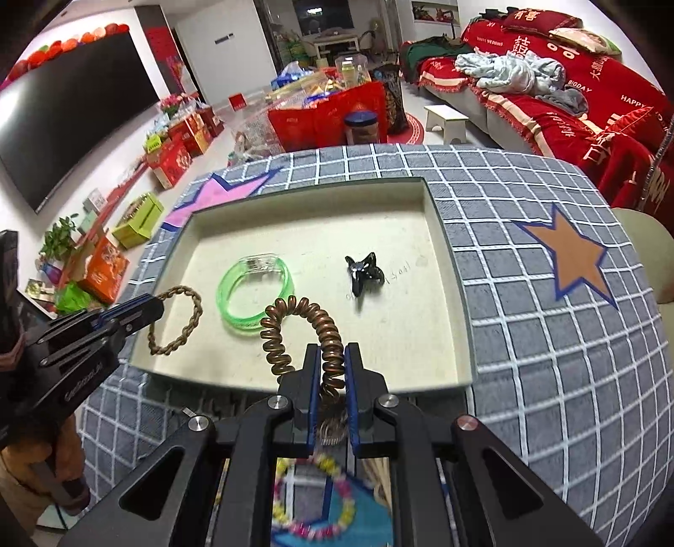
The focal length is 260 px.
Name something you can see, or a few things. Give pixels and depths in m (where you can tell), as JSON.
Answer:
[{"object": "checked cloth", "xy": [548, 337], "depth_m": 0.160}, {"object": "copper coil hair tie", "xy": [295, 320]}, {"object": "tray", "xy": [447, 269], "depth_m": 0.197}, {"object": "coloured bead bracelet", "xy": [312, 505]}]

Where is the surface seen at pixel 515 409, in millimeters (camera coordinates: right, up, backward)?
(138, -90, -140)

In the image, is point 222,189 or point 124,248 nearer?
point 222,189

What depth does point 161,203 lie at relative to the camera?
166.8cm

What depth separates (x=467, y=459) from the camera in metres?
0.046

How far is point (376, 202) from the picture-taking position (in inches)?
10.62

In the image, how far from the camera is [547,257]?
0.201 m

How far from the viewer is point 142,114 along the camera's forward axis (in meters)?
1.686

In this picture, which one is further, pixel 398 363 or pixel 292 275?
pixel 292 275

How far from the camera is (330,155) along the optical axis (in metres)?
0.368

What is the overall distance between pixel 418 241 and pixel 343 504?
0.234 m

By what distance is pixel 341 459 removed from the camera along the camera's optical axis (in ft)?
0.495

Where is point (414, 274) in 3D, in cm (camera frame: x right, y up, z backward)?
(7.4, 1.2, -22.0)

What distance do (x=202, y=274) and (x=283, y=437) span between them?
0.844 ft

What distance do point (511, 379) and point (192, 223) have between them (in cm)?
38.4

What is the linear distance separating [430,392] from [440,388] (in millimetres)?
14

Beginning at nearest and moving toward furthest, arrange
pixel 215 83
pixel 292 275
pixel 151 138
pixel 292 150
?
1. pixel 292 275
2. pixel 292 150
3. pixel 151 138
4. pixel 215 83

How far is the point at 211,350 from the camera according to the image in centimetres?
21.7
